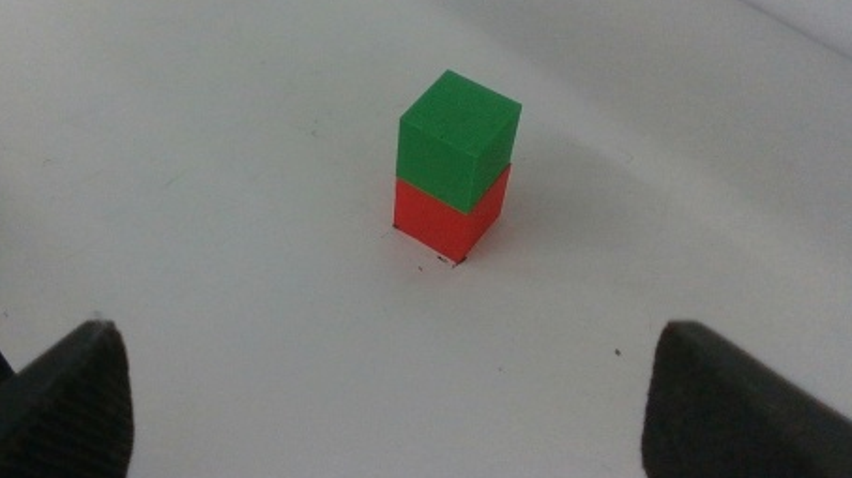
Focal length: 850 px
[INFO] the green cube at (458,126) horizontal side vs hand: right
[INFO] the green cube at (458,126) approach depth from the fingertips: 33.9cm
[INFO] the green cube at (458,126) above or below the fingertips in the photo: above
